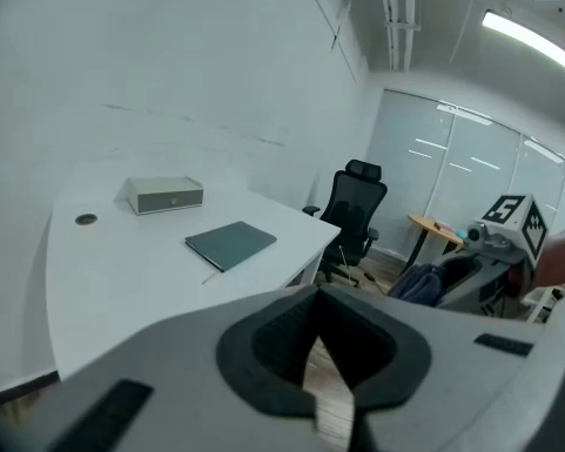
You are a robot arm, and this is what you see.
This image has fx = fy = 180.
Input: So how far is the notebook at (x=229, y=244) from the spot at (x=334, y=203)?
Output: About 129.6 centimeters.
Input: What's the length of the vector from the spot at (x=296, y=228) to the small grey box at (x=165, y=194)?
Output: About 45.6 centimeters.
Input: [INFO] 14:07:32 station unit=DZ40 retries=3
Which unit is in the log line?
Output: DZ40
Input: Can you see whether the spot at (x=437, y=105) or the notebook at (x=229, y=244) is farther from the camera?
Output: The spot at (x=437, y=105).
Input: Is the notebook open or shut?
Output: The notebook is shut.
Input: From the camera's point of view, is the black office chair at (x=350, y=211) more than 80 centimeters away?
Output: Yes.
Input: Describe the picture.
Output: A gripper is held near a white desk with a dark notebook and a small box on it, in an office with a black chair and frosted glass panels behind.
